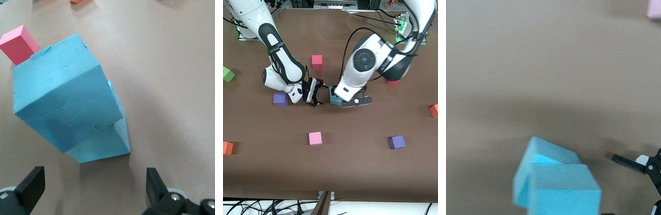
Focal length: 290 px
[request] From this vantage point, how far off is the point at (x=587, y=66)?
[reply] about 34.7 cm
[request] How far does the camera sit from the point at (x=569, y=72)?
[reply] about 34.6 cm
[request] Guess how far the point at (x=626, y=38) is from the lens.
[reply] about 34.6 cm
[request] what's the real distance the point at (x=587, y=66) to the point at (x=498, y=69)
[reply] about 10.4 cm
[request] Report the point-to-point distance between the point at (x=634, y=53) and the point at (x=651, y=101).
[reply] about 6.4 cm
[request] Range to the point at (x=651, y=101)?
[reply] about 36.8 cm
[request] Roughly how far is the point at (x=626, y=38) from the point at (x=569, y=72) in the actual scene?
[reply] about 7.7 cm
